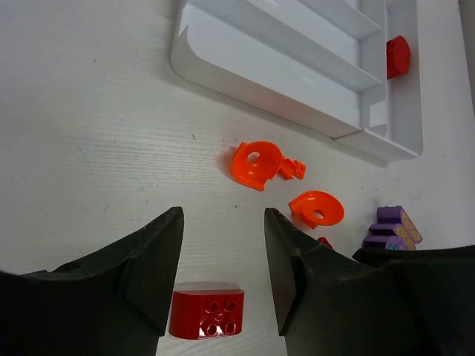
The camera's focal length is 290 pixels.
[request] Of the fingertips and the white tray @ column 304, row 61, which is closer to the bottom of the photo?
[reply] the fingertips
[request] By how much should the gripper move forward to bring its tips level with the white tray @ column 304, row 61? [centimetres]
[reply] 23.5 centimetres
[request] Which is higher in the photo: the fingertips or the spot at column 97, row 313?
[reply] the fingertips
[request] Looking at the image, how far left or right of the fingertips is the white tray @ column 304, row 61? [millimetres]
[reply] right 82 millimetres
